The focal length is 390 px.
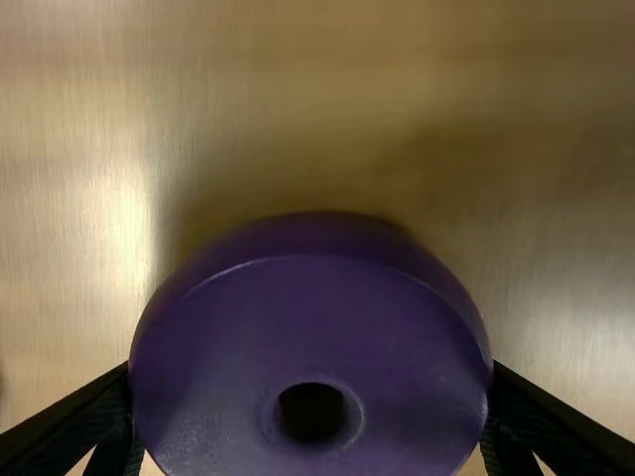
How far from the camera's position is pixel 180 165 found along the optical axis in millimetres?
77

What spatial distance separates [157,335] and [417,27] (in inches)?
2.86

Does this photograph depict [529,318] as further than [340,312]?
Yes

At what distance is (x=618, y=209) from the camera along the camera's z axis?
0.08 meters

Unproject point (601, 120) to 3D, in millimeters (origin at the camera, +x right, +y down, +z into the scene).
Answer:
(57, -24, 75)

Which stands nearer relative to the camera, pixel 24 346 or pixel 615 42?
pixel 615 42

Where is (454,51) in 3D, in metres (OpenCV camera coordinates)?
(0.026, -0.035, 0.070)

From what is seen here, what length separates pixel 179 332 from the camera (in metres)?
0.07

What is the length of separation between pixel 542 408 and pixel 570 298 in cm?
3.6

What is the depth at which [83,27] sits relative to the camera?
0.07 metres

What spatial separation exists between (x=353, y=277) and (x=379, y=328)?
0.01 metres

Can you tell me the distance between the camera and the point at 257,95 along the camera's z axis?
0.07 m

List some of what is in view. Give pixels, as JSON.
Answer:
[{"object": "purple ring", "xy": [327, 317]}]

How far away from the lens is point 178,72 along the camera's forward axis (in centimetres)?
7.1

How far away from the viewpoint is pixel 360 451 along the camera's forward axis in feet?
0.26

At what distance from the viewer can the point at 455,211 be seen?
0.08m

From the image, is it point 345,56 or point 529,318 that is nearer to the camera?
point 345,56
